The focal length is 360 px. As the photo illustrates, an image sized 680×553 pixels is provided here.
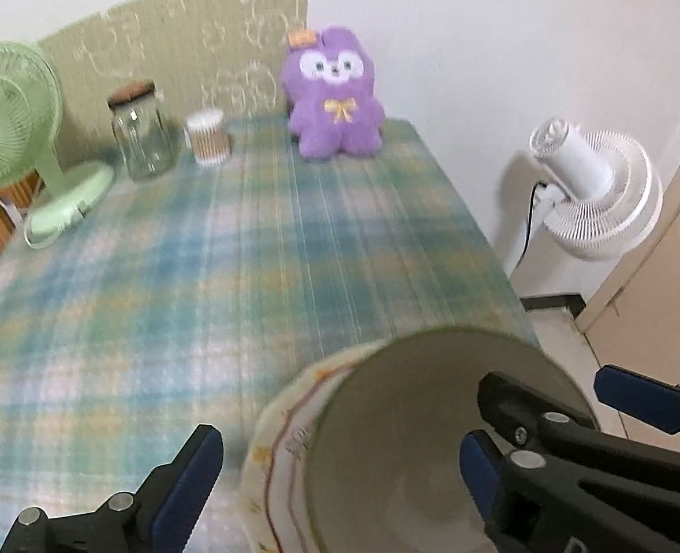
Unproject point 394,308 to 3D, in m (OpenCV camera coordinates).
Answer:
(0.049, 0.029, 0.318)

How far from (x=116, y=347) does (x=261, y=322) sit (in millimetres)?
145

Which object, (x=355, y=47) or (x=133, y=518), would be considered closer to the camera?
(x=133, y=518)

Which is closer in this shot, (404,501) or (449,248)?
(404,501)

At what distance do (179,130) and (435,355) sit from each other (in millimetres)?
603

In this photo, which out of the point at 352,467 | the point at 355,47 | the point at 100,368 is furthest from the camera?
the point at 355,47

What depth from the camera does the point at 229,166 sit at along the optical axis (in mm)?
480

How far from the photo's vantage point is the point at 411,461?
0.139m

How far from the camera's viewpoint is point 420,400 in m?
0.146

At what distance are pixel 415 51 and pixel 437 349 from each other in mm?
568

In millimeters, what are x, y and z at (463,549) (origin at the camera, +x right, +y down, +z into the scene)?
(56, 116, 114)

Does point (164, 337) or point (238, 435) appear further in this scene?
point (164, 337)

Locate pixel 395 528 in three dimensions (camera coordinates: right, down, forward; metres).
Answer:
(0.023, 0.103, 0.118)

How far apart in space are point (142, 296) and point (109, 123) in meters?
0.413

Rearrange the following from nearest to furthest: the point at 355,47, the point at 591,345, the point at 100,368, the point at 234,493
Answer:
the point at 234,493, the point at 100,368, the point at 355,47, the point at 591,345

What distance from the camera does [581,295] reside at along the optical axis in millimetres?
1181

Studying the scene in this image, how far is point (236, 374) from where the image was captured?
27.1cm

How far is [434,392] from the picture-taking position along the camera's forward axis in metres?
0.148

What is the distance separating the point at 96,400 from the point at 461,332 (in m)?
0.297

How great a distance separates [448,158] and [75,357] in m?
0.721

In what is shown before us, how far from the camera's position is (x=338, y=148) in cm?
48.3

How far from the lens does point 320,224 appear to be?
392mm

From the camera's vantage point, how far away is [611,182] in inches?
19.63
